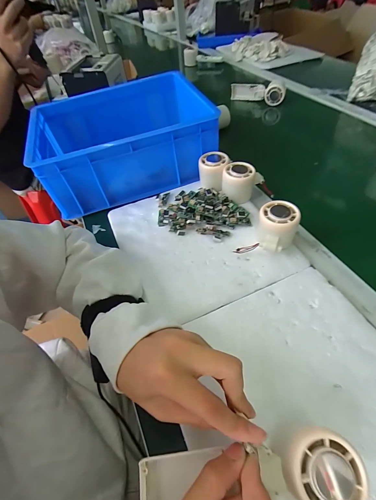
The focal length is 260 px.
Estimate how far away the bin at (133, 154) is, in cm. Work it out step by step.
Edge pixels: (25, 165), (218, 112)
True size ≈ 42.3 cm
Size in pixels = √((218 − 25)² + (165 − 112)²) = 200 px
Depth = focal length × true size ÷ size in pixels = 260 × 42.3 ÷ 200 = 55.0 cm
